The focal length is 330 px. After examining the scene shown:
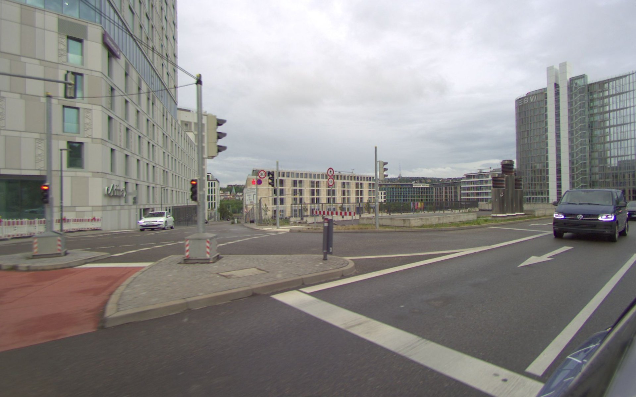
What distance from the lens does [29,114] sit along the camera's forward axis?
26137 mm

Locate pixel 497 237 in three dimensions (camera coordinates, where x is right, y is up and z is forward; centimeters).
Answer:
(706, -159, 1265)

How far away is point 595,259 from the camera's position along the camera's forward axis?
8.17 m

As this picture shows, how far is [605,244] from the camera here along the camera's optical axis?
11.0 m

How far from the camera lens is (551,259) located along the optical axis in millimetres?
8275

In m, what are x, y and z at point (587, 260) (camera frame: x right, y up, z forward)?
(6.73, -1.57, 8.10)

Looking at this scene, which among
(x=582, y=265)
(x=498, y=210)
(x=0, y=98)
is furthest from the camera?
(x=0, y=98)

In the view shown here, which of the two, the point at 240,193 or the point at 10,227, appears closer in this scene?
the point at 10,227

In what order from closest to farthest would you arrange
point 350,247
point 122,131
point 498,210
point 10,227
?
point 350,247, point 10,227, point 498,210, point 122,131

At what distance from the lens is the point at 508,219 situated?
21.7 m

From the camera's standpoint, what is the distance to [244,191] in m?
33.3

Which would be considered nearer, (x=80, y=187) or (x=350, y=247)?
(x=350, y=247)

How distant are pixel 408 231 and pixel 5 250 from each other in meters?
15.7

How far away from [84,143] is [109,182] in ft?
13.2

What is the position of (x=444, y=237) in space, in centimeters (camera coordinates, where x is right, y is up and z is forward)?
(503, -158, 1262)

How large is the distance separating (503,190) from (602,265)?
16965 millimetres

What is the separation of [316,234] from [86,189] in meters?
24.2

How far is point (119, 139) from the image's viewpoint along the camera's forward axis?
33704 mm

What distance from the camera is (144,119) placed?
42380mm

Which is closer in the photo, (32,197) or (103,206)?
(32,197)

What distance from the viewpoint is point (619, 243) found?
37.4 ft

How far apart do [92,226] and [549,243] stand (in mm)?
31495

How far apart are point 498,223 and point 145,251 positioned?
58.5 feet
